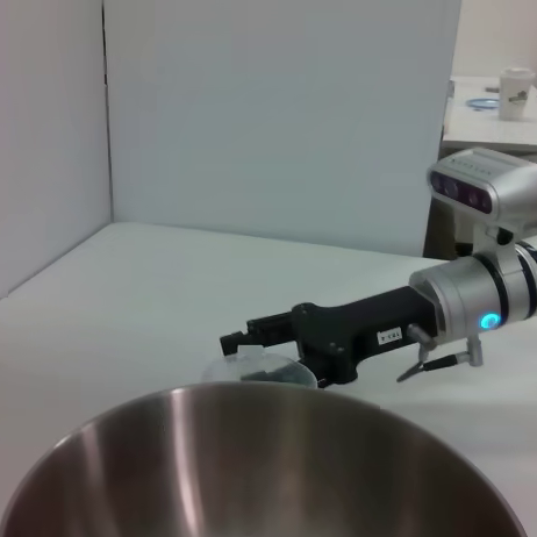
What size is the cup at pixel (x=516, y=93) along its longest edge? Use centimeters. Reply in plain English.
Physically, the cup at pixel (x=516, y=93) is about 12.6 centimeters in length.
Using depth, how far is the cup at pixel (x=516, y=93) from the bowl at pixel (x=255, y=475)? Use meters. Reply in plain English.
From the cup at pixel (x=516, y=93) to the bowl at pixel (x=255, y=475) it is 1.650 meters.
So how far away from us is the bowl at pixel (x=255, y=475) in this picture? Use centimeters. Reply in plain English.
The bowl at pixel (x=255, y=475) sits 40.6 centimeters from the camera.
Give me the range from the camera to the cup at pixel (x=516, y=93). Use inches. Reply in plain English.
The z-distance from the camera to the cup at pixel (x=516, y=93) is 70.0 inches.
